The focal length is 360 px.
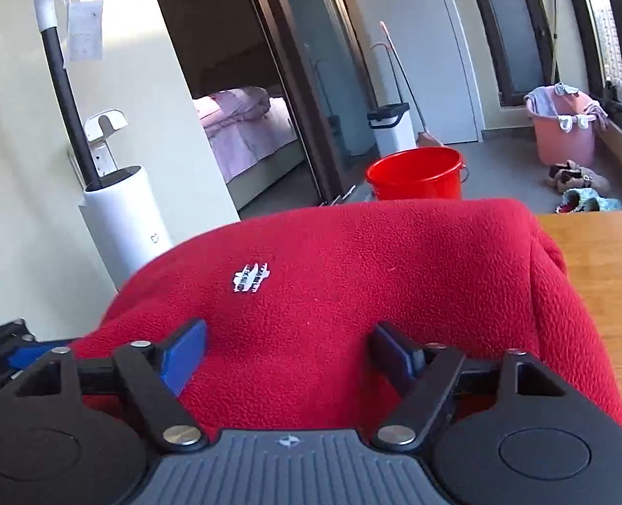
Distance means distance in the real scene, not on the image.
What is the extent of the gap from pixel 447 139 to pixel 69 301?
2.263 metres

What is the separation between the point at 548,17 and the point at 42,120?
244.4 cm

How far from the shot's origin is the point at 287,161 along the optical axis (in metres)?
2.409

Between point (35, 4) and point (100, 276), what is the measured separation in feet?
1.840

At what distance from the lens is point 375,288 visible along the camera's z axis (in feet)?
0.435

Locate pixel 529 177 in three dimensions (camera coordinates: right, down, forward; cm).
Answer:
(106.3, -35.1, 150.9)

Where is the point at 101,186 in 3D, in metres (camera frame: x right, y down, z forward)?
(-0.351, -0.111, 0.533)

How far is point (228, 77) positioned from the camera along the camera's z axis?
7.358 ft

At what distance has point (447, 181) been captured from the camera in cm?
107.7

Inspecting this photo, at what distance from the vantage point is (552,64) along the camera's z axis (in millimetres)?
1631

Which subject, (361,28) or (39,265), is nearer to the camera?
(39,265)

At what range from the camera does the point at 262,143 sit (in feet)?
7.016

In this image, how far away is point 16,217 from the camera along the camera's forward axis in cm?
52.3

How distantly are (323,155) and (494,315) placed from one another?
1.640 metres

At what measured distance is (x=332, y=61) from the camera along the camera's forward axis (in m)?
2.035

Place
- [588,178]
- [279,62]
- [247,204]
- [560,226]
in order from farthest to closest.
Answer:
[247,204] > [279,62] > [588,178] > [560,226]

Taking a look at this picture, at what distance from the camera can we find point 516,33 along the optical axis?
165.0cm

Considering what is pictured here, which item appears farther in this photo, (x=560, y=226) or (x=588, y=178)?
(x=588, y=178)

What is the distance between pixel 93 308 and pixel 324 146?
50.65 inches

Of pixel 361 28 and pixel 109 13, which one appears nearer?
pixel 109 13

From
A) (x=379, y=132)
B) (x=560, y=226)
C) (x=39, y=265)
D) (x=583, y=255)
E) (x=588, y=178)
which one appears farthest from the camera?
(x=379, y=132)

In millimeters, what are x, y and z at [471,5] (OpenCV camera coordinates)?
(1001, -1474, 1670)

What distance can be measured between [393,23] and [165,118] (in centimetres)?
178.5
